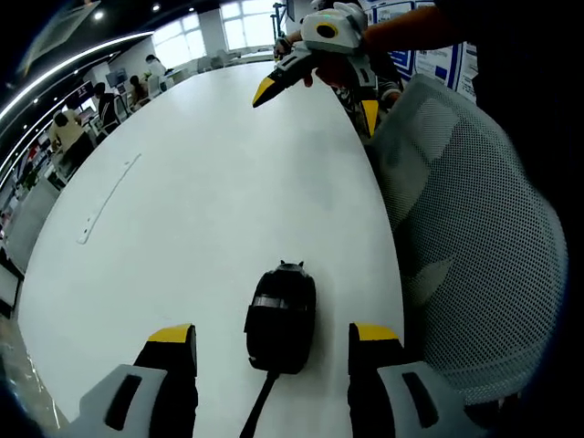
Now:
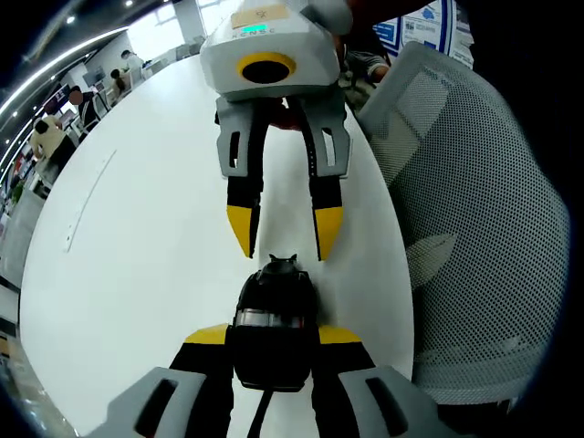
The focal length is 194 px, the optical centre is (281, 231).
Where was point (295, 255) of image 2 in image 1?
[302, 263]
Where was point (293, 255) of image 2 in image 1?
[300, 262]
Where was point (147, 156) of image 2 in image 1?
[170, 160]
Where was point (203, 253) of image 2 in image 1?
[219, 253]
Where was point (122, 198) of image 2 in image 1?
[144, 196]
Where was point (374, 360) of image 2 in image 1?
hidden
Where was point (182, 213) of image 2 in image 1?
[202, 216]
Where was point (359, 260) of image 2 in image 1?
[358, 271]
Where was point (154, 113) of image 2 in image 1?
[178, 120]
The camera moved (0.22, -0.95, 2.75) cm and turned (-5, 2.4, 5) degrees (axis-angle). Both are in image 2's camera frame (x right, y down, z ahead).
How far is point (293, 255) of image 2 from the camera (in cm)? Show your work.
In image 1: (300, 262)
Lens distortion: small
Corrected for the turn = (300, 262) rotated by (5, -2.4, -5) degrees = (294, 243)
Shift in y = 243 - 255 = -12 px
Pixels from centre = 243 - 231 = 12 px
Depth = (focal length * move down - pixels from centre * move ahead) / shift = (194 * (-0.95) - 12 * 2.75) / (-12) = (-184.3 - 33) / (-12) = -217.3 / (-12) = 18.1 cm
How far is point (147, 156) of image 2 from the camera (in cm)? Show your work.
In image 1: (170, 160)
Lens distortion: too large to triangulate
Depth ≈ 31.7 cm
